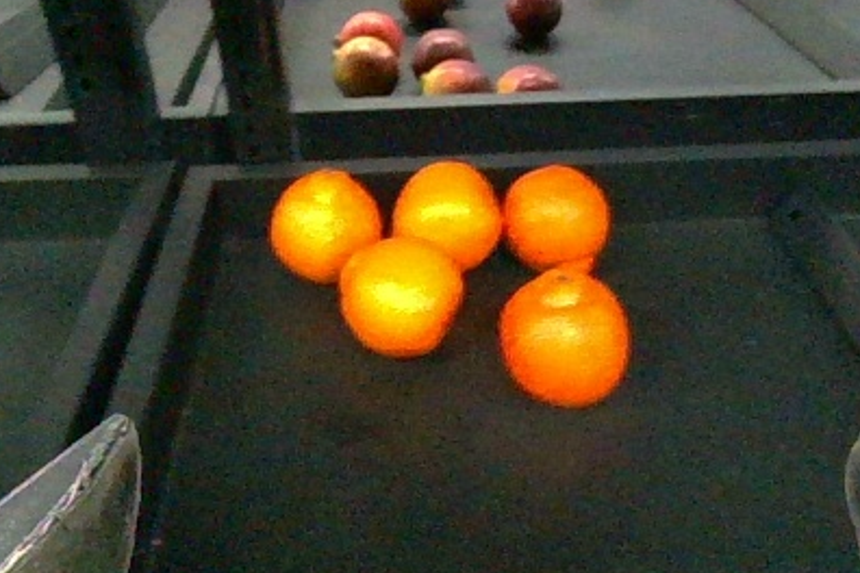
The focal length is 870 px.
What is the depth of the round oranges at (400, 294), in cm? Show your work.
Real size ≈ 9.6 cm
Endpoints: (356, 339), (445, 250)
Apparent size = √((445 − 356)² + (339 − 250)²) = 126 px
Depth = focal length × real size ÷ apparent size = 870 × 9.6 ÷ 126 = 66.3 cm
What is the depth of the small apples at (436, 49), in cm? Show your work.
Real size ≈ 7.3 cm
Endpoints: (411, 58), (467, 40)
Apparent size = √((467 − 411)² + (58 − 40)²) = 59 px
Depth = focal length × real size ÷ apparent size = 870 × 7.3 ÷ 59 = 107.6 cm
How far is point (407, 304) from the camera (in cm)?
63.9
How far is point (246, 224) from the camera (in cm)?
82.6
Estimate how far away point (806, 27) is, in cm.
115.3
